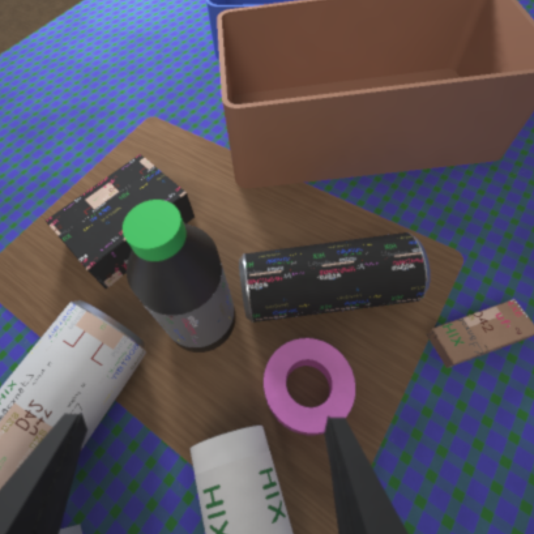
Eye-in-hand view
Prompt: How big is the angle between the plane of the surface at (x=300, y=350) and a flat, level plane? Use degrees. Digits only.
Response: 0

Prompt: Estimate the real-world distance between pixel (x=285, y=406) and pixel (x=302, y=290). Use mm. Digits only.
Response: 79

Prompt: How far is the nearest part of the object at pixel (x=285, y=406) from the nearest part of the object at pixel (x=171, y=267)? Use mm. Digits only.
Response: 39

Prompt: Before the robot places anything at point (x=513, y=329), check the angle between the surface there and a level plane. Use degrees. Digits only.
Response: 0

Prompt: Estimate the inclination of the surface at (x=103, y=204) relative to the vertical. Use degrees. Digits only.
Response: 90

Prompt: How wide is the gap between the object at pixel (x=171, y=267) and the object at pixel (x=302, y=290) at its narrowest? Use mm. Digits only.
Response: 9

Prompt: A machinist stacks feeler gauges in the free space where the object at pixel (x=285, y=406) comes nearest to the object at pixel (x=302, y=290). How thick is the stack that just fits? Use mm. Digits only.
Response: 16

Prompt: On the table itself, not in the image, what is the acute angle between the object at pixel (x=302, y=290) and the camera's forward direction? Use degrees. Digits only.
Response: 86

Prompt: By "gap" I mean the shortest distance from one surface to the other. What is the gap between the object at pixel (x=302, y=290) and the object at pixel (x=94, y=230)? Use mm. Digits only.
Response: 79

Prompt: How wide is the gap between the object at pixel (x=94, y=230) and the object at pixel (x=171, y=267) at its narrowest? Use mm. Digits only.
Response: 53

